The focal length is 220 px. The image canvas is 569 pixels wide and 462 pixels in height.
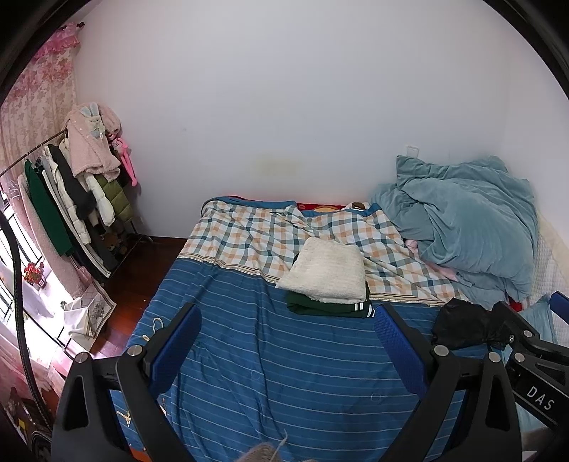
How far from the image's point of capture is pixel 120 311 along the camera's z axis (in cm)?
118.2

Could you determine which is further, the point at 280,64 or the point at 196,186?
the point at 196,186

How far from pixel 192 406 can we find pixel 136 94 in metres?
1.669

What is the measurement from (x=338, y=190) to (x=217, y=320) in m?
0.966

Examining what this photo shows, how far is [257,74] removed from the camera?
0.872 m

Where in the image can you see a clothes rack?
(71, 199)

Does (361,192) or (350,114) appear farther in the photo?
(361,192)

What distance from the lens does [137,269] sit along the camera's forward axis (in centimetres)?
150.7

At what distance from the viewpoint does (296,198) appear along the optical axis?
1.329m

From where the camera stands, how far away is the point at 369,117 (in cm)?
95.1

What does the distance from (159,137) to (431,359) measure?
61.65 inches

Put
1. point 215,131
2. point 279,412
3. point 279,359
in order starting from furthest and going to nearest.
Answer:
point 215,131 > point 279,359 > point 279,412

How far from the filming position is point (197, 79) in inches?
35.07

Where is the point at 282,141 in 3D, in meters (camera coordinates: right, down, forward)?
(-0.024, -0.544, 1.112)

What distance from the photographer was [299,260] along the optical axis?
0.812 m

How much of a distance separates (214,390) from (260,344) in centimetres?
22.6

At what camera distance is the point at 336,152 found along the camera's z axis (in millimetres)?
1113

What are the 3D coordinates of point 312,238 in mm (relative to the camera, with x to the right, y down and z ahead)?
(102, -7, 883)
